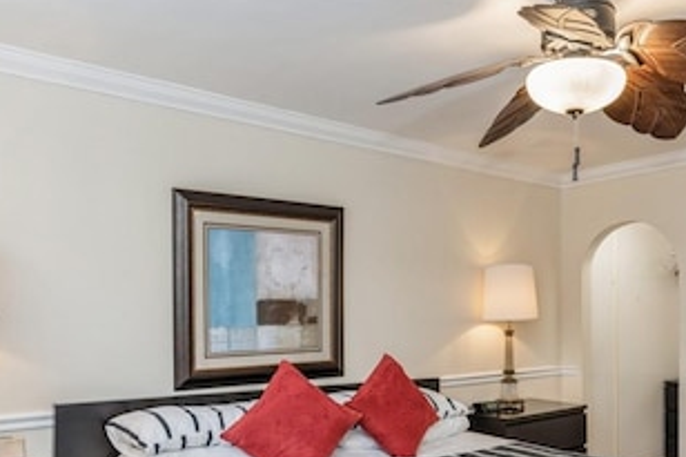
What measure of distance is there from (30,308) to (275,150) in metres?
1.40

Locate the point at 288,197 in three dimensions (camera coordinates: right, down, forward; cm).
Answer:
(-27, -15, 371)

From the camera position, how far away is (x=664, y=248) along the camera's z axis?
559cm

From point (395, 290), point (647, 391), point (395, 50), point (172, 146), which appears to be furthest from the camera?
point (647, 391)

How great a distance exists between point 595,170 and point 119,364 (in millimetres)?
3373

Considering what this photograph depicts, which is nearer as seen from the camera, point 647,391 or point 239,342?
point 239,342

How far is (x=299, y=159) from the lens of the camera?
3790 mm

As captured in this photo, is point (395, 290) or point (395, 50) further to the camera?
point (395, 290)

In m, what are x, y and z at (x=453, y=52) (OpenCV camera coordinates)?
(0.45, -0.69, 2.83)

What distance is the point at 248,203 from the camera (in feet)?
11.6

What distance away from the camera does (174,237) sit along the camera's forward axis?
334 cm

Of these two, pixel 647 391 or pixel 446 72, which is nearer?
pixel 446 72

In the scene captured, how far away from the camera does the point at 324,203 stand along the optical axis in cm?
384

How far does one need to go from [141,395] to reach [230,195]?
1.04 metres

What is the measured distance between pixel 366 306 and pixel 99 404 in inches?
59.8

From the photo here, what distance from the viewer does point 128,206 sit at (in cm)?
326

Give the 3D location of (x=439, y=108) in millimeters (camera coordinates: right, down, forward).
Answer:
(502, -596, 3549)

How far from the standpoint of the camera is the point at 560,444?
4.01 meters

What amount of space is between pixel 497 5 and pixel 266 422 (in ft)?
6.12

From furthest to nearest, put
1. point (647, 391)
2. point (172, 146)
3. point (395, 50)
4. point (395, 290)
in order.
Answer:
point (647, 391)
point (395, 290)
point (172, 146)
point (395, 50)

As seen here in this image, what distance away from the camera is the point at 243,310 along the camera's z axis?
3479 mm

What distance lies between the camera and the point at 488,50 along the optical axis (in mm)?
2795

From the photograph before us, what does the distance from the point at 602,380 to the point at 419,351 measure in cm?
179
